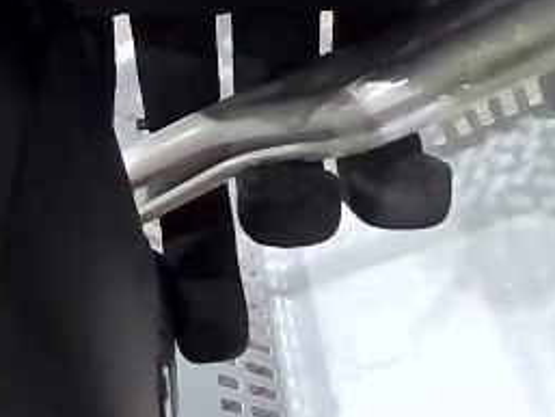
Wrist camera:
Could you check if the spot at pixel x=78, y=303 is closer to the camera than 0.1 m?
yes
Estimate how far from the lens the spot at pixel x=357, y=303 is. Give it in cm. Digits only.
40.3
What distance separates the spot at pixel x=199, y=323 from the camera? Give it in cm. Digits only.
11.9
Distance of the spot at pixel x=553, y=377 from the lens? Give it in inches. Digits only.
13.6
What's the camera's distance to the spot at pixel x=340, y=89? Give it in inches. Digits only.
3.1
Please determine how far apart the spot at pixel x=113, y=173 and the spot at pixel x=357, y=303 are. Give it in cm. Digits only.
34.1
